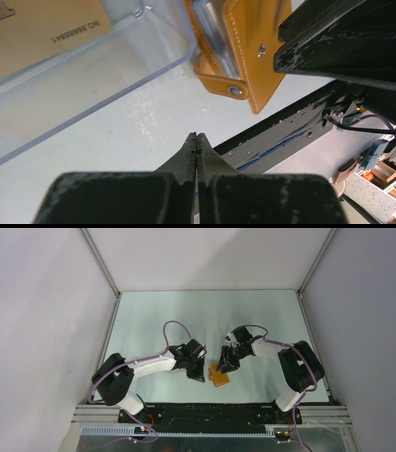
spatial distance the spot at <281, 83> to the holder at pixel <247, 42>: 129 millimeters.
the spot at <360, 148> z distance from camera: 626 millimeters.
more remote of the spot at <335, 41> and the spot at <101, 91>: The spot at <101, 91>.
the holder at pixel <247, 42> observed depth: 117 millimeters.
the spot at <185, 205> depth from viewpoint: 51 millimeters.
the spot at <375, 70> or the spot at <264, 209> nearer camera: The spot at <264, 209>.
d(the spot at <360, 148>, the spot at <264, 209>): 782 millimeters.
